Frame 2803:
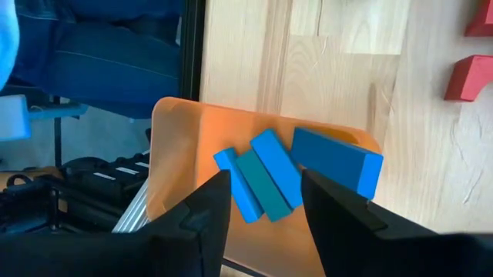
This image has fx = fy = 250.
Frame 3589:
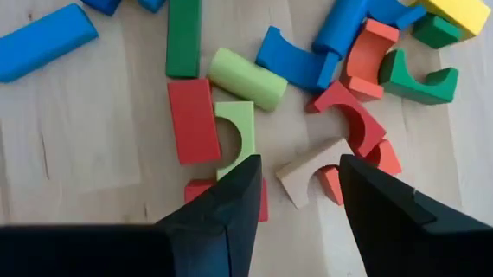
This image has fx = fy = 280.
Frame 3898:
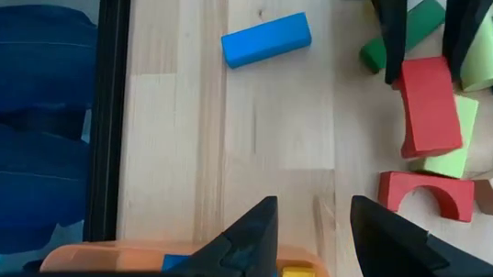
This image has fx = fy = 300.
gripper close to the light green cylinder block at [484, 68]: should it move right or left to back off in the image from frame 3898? left
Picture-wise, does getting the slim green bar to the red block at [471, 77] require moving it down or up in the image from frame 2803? up
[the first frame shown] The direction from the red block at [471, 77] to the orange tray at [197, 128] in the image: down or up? down
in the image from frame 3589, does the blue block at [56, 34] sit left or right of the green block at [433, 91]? left
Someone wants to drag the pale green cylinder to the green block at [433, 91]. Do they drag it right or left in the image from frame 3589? right
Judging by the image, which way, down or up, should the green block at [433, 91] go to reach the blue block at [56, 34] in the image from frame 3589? up
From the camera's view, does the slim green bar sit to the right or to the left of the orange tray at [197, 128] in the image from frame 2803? right
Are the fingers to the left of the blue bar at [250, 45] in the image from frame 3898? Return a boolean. false
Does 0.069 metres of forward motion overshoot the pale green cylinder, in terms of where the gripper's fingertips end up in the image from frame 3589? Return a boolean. false
